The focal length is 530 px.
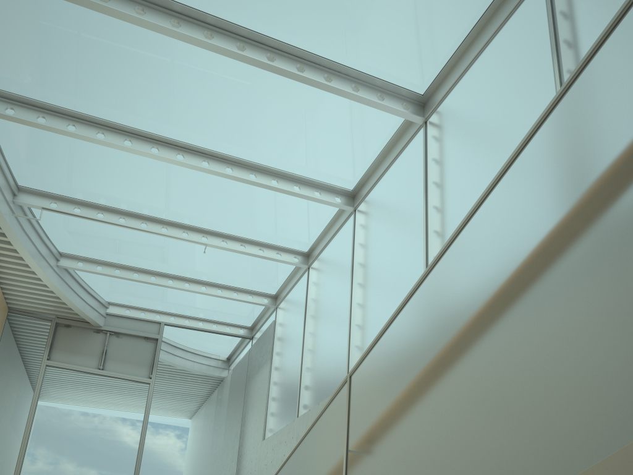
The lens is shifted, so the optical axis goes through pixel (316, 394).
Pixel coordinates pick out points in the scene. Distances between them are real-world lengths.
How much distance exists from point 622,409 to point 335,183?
21.6ft

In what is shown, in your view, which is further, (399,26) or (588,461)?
(399,26)

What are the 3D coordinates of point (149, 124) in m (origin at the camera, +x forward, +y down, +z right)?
(6.04, -3.11, -1.92)

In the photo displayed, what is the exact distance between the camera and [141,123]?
603cm

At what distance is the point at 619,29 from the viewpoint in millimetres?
1259

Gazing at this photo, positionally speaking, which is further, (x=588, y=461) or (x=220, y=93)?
(x=220, y=93)

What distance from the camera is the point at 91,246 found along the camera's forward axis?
8607 millimetres

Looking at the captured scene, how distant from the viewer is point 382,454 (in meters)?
1.97

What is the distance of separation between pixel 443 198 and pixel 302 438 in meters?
3.32

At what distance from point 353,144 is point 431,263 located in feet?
16.8

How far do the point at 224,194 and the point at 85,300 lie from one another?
4158mm

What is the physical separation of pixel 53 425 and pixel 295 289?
16.7 ft

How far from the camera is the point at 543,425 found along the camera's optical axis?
1.26 metres

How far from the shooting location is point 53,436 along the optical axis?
9.64m

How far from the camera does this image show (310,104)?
574cm

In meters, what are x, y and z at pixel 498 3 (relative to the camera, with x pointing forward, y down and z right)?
(4.63, -3.45, 1.61)

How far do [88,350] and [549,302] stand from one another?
10374mm

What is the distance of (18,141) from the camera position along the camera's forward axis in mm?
6336

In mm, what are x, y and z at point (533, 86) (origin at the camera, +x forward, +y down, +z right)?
(4051, -2379, 1676)

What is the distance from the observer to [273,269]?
30.4 feet

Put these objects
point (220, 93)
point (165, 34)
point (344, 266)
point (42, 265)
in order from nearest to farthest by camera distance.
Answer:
1. point (165, 34)
2. point (220, 93)
3. point (344, 266)
4. point (42, 265)

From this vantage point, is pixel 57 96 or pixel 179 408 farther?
pixel 179 408

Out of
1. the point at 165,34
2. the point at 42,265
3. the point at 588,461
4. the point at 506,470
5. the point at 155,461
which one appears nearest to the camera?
the point at 588,461
